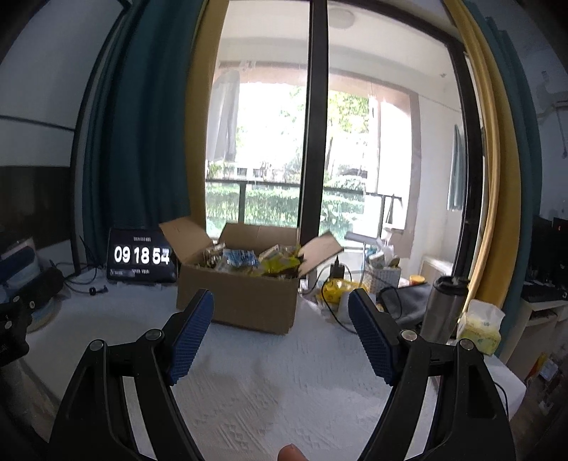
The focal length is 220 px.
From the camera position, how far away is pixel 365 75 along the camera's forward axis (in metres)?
1.723

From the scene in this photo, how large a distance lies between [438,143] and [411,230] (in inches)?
41.44

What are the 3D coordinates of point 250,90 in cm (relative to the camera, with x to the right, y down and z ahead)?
(-28.3, -129.1, 167.8)

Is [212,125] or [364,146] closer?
[212,125]

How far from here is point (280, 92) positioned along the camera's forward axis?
170.4 centimetres

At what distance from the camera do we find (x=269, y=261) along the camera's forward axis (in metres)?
0.517

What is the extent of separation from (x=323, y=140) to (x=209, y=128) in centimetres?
105.4

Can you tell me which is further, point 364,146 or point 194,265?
point 364,146

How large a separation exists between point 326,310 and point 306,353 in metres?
0.189

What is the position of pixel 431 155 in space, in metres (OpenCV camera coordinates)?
(1.636, -0.831, 1.871)

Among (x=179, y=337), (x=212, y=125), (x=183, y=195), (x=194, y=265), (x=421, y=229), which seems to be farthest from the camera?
(x=421, y=229)

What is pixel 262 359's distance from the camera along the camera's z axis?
1.190 ft

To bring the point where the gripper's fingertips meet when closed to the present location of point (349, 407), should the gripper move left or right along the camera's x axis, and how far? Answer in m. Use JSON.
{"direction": "right", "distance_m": 0.103}

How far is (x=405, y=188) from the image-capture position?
6.714 feet

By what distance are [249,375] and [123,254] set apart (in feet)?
1.730

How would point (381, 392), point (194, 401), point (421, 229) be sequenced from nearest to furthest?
point (194, 401) < point (381, 392) < point (421, 229)

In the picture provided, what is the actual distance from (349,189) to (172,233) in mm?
1976

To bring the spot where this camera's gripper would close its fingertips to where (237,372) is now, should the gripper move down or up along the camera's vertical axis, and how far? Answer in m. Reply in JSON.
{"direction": "down", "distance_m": 0.209}

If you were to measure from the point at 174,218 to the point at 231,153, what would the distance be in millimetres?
866

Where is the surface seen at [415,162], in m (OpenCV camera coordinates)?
(1.420, -0.736, 1.921)

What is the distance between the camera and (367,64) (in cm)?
167.5

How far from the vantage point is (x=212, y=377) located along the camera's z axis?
29.8 cm

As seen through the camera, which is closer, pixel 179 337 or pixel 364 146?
pixel 179 337

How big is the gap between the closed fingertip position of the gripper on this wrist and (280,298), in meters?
0.331

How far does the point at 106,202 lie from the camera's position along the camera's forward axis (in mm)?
592

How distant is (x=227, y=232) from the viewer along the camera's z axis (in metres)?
0.728

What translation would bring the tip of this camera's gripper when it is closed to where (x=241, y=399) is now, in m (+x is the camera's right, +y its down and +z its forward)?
(-0.063, 0.221, 0.130)
